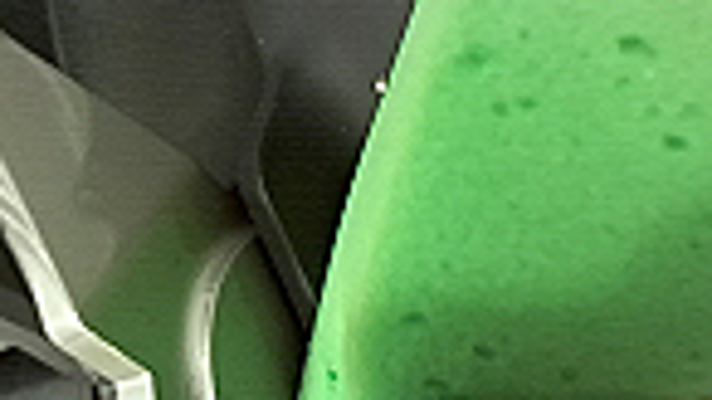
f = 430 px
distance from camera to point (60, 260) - 11.2 centimeters.
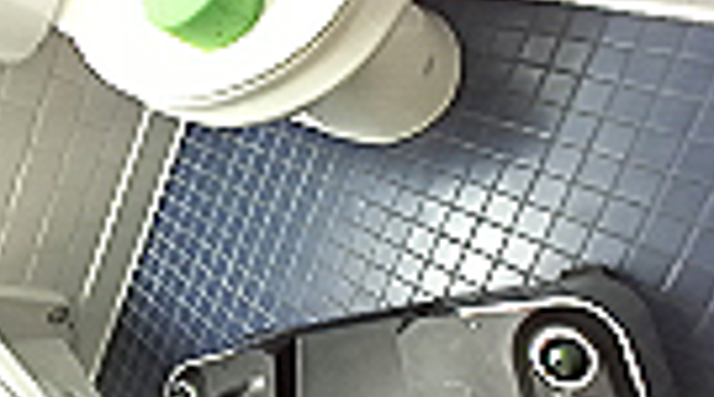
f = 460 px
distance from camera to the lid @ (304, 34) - 43.7 centimeters.
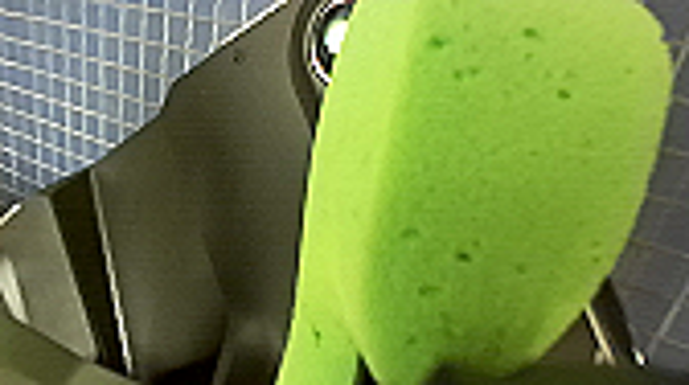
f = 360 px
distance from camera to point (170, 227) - 34.0 centimeters.
